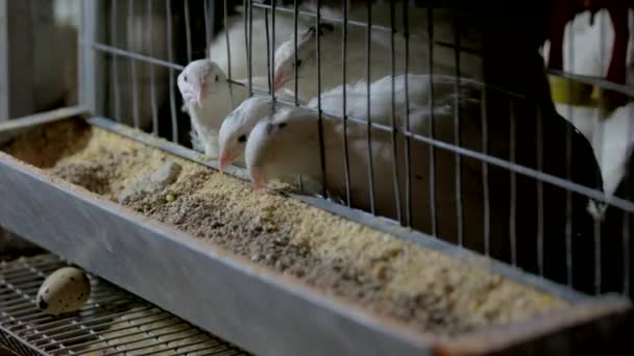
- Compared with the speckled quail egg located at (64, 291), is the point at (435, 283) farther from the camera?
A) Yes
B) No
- B
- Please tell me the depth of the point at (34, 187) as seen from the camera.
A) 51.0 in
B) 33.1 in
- B
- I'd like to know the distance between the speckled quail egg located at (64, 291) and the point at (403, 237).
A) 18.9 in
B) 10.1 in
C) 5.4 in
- B
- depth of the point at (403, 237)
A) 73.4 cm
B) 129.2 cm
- A
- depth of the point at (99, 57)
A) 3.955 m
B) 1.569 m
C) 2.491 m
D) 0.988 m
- D
